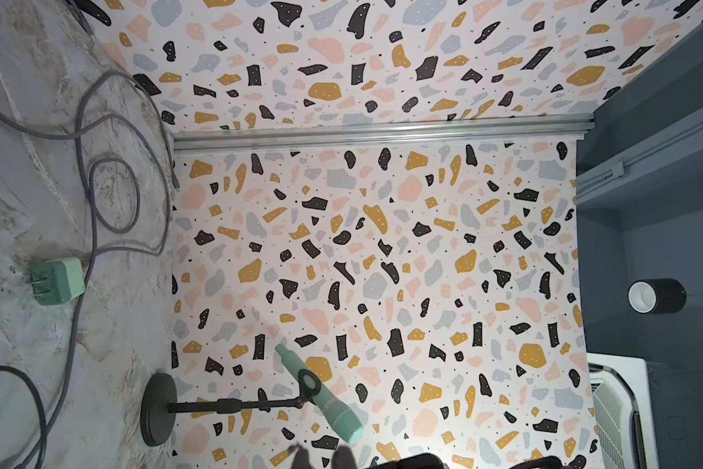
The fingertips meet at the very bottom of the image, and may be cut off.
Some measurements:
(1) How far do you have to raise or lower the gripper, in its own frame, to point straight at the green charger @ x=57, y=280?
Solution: down by 8.0 cm
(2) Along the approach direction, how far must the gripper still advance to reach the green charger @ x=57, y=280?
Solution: around 25.2 cm
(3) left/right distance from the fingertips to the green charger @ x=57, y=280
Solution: left by 27.0 cm
